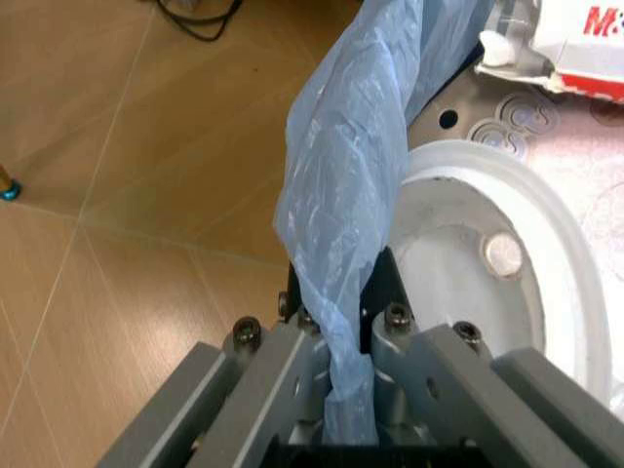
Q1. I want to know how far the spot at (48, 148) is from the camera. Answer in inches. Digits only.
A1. 24.3

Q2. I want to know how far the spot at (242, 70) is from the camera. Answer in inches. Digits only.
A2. 29.0

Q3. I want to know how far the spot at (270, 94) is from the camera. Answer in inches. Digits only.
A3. 28.7

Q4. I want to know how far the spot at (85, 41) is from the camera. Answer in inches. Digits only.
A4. 27.3

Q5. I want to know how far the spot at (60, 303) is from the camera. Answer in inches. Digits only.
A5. 21.5

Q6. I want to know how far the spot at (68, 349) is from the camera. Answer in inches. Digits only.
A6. 20.9

